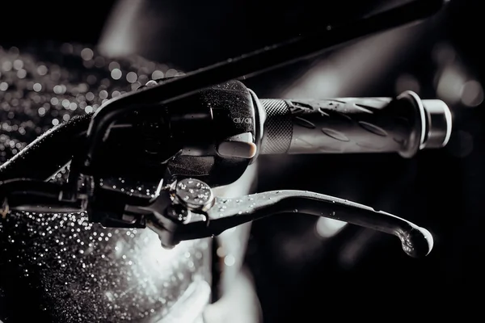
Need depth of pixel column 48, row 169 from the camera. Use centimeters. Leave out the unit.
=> 41.0
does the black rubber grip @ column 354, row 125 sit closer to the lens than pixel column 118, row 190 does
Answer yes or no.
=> no
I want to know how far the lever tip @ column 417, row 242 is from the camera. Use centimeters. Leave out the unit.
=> 41.7
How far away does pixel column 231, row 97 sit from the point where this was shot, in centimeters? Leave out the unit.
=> 41.7
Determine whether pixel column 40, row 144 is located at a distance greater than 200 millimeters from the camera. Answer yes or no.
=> yes
